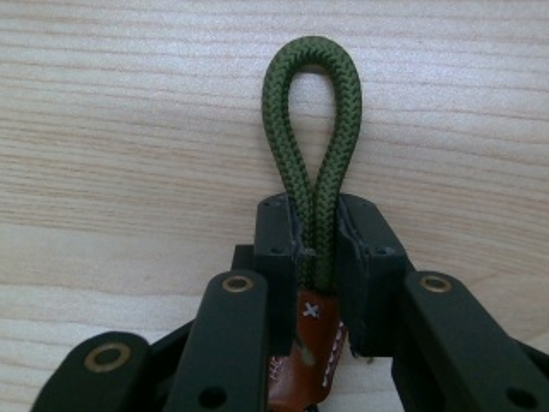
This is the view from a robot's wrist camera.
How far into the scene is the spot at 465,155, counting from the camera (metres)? 0.103 metres
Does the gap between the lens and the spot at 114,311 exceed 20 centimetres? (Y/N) N
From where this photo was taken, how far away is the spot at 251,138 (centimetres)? 10.5 centimetres
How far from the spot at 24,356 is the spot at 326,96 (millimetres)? 125 millimetres
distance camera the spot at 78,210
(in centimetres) 11.2 centimetres
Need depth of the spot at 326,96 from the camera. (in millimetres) 102 millimetres
